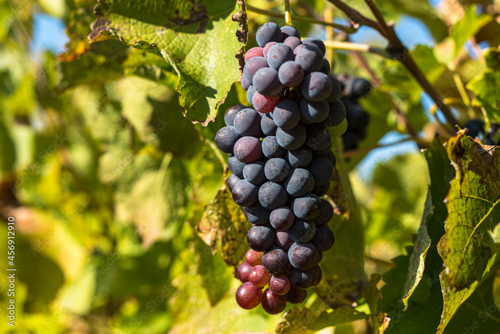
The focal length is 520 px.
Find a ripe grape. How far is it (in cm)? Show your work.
Position in the image: (248, 149)
Edge pixels: (233, 151), (261, 147)
Size in pixels = sqrt((261 - 233)^2 + (151 - 147)^2) = 28 px
Real size: about 1.4 cm
Distance = focal length * real size / size in pixels = 520 * 1.4 / 28 = 26.0 cm
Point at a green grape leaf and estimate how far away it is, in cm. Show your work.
Position in the image: (225, 227)
Edge pixels: (224, 180), (234, 266)
Size in pixels = sqrt((234 - 224)^2 + (266 - 180)^2) = 87 px
Real size: about 5.3 cm
Distance = focal length * real size / size in pixels = 520 * 5.3 / 87 = 31.7 cm
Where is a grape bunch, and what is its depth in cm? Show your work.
Position in the image: (283, 164)
Edge pixels: (277, 313), (287, 26)
Size in pixels = sqrt((287 - 277)^2 + (313 - 26)^2) = 287 px
Real size: about 14.5 cm
Distance = focal length * real size / size in pixels = 520 * 14.5 / 287 = 26.3 cm
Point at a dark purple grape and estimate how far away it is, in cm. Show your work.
Position in the image: (272, 195)
Edge pixels: (258, 190), (286, 200)
Size in pixels = sqrt((286 - 258)^2 + (200 - 190)^2) = 30 px
Real size: about 1.5 cm
Distance = focal length * real size / size in pixels = 520 * 1.5 / 30 = 26.0 cm
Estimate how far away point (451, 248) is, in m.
0.249
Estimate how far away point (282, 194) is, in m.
0.265
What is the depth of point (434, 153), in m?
0.325
